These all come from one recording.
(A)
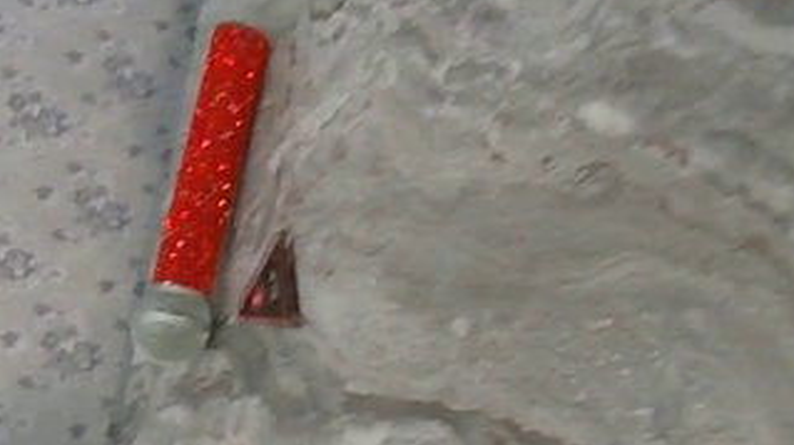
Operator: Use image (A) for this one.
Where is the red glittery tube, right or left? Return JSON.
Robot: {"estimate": "left"}
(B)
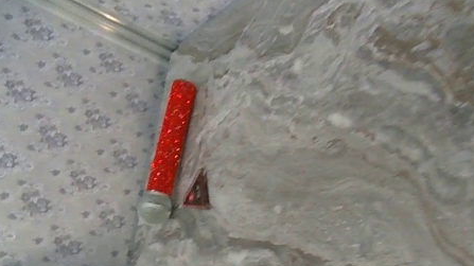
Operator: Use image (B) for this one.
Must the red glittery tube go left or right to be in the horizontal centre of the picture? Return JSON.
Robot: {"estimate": "right"}
